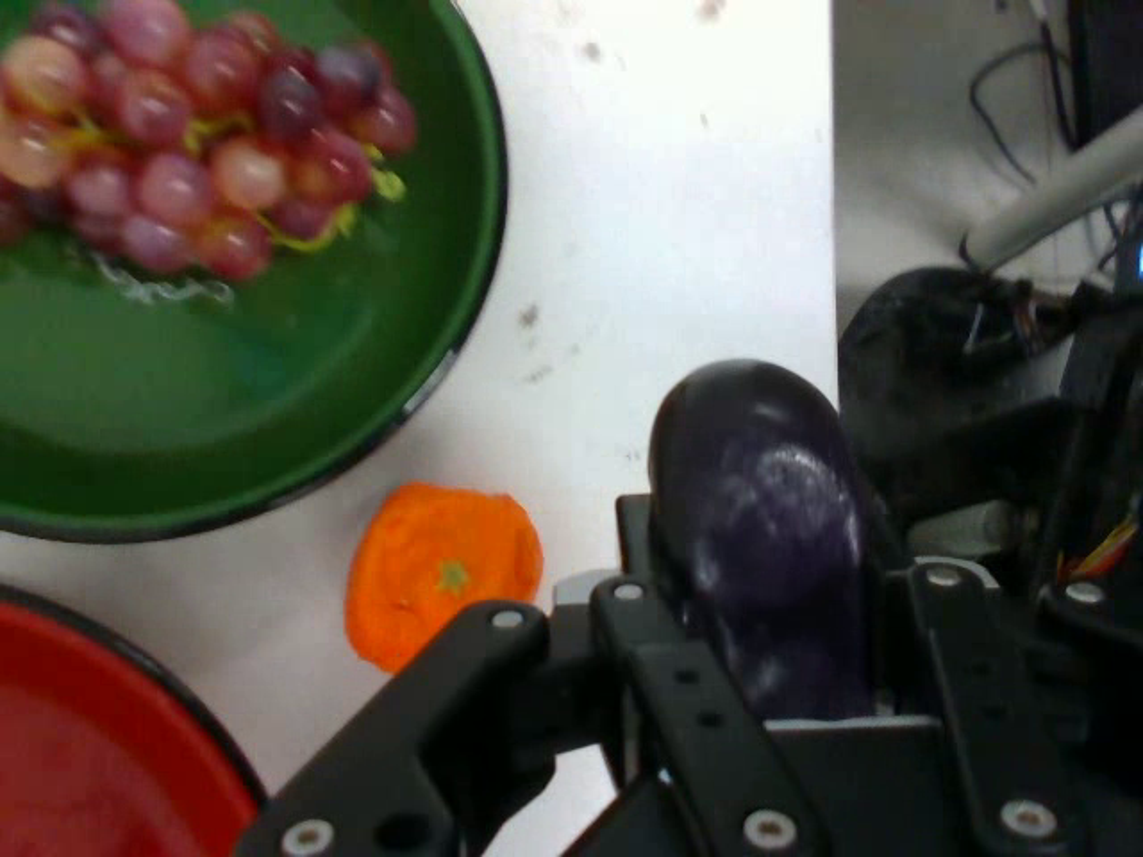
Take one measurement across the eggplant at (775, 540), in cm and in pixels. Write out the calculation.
Real size ≈ 2.9 cm
Opposite edges: (664, 546), (862, 536)
Size in pixels = √((862 − 664)² + (546 − 536)²) = 198 px
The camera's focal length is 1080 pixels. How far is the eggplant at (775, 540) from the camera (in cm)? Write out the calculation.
Depth = focal length × real size / size in pixels = 1080 × 2.9 / 198 = 15.8 cm
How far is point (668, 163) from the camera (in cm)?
38.2
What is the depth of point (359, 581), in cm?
29.1
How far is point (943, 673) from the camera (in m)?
0.119
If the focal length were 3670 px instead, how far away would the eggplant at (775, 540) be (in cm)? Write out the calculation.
Depth = focal length × real size / size in pixels = 3670 × 2.9 / 198 = 53.8 cm
